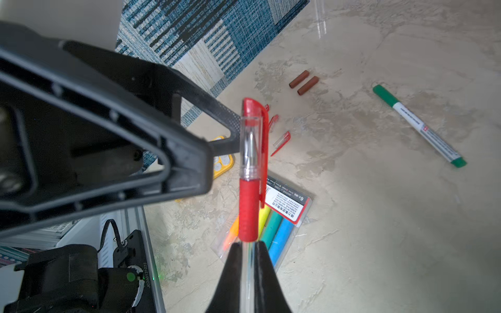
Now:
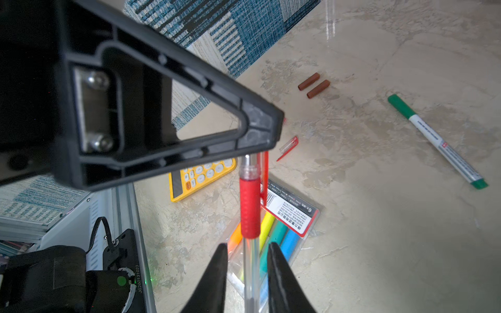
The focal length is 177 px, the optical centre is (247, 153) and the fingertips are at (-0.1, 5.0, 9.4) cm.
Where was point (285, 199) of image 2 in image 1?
[279, 190]
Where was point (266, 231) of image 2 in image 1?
[263, 222]
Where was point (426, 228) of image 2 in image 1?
[411, 207]
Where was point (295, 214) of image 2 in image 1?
[288, 203]
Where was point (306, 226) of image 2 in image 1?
[299, 214]
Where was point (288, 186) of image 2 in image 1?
[282, 178]
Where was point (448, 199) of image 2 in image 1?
[430, 179]
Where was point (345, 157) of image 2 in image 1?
[334, 147]
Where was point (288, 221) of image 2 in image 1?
[282, 210]
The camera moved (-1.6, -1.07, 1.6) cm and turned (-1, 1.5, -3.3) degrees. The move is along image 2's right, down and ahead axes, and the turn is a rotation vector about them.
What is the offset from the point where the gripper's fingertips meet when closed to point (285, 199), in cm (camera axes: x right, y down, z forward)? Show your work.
Same point in image 1: (279, 190)
Lens distortion: small
Corrected for the turn = (279, 190) rotated by (1, -1.5, 3.3) degrees = (272, 188)
Parallax in x = 272 - 285 = -13 px
Pixels from centre = 272 - 247 = 25 px
Depth = (focal length * move right - pixels from centre * move ahead) / parallax = (177 * (-1.6) - 25 * 1.6) / (-13) = (-283.2 - 40) / (-13) = -323.2 / (-13) = 24.9 cm
Right of the camera: about 5.3 cm
Down from the camera: about 6.0 cm
From the fingertips = (right, down, depth) - fingertips = (5.3, 6.0, 24.9) - (-0.1, 5.0, 9.4) = (5.4, 1.0, 15.5) cm
Would the fingertips close on that exact spot? no
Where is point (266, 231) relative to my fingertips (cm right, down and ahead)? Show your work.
Same point in image 1: (263, 222)
Lens distortion: small
Corrected for the turn = (263, 222) rotated by (1, -1.5, 3.3) degrees = (254, 219)
Parallax in x = 254 - 266 = -12 px
Pixels from centre = 254 - 247 = 7 px
Depth = (focal length * move right - pixels from centre * move ahead) / parallax = (177 * (-1.6) - 7 * 1.6) / (-12) = (-283.2 - 11.2) / (-12) = -294.4 / (-12) = 24.5 cm
Right of the camera: about 2.6 cm
Down from the camera: about 10.1 cm
From the fingertips = (right, down, depth) - fingertips = (2.6, 10.1, 24.5) - (-0.1, 5.0, 9.4) = (2.7, 5.1, 15.1) cm
Would the fingertips close on that exact spot? no
